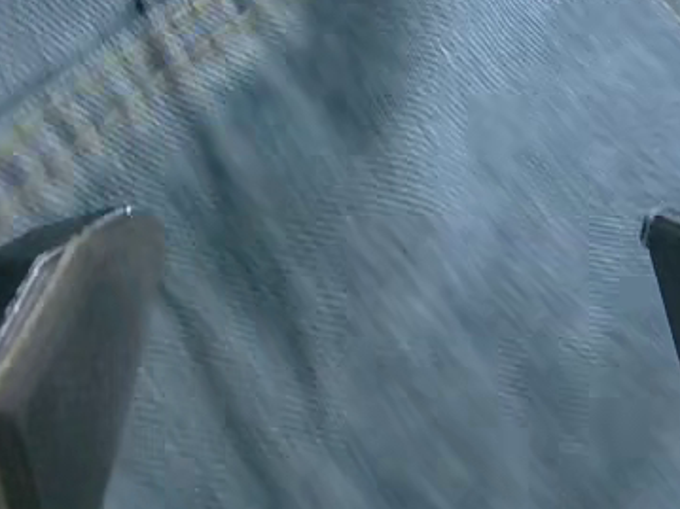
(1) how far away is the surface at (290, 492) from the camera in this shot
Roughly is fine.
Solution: 12 centimeters
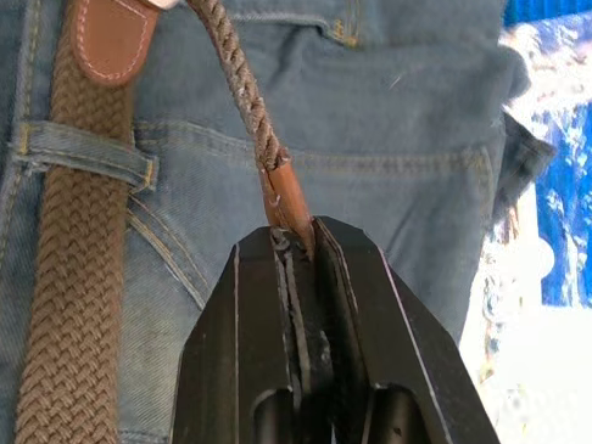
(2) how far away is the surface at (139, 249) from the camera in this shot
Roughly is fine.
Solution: 16 centimeters
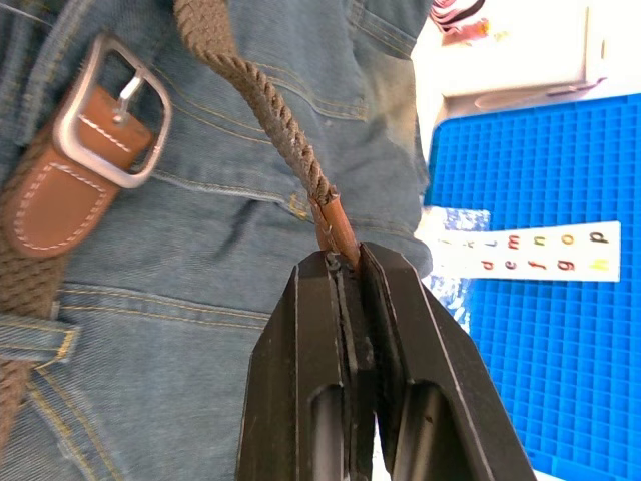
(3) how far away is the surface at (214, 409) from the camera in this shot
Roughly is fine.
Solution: 19 centimeters
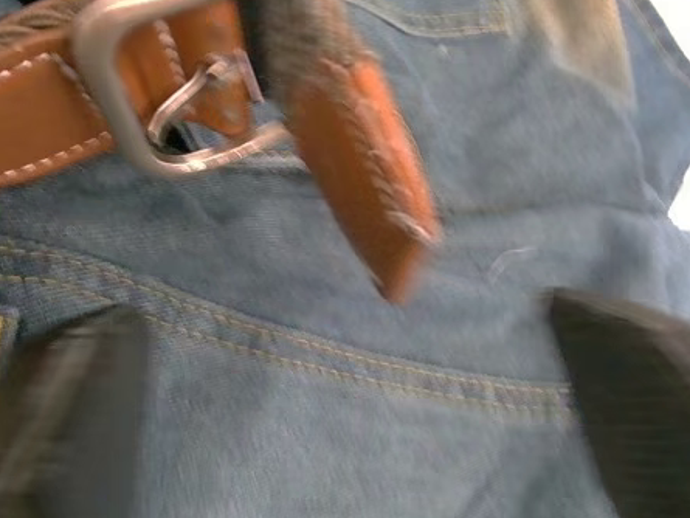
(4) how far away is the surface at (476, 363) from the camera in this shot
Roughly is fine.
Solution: 20 centimeters
